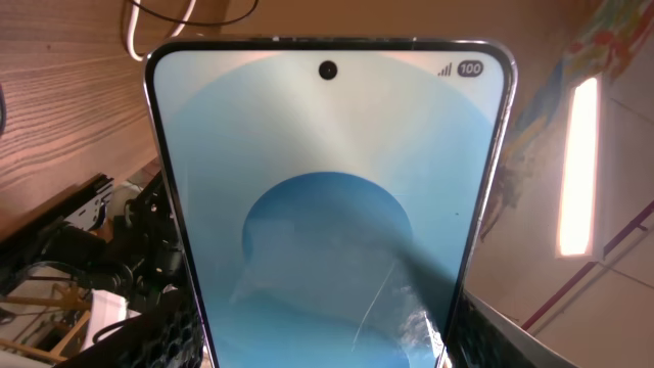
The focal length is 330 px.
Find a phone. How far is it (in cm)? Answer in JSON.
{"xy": [330, 136], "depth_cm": 6.8}
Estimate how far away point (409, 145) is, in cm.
6.9
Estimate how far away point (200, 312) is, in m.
0.09
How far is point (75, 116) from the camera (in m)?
0.44
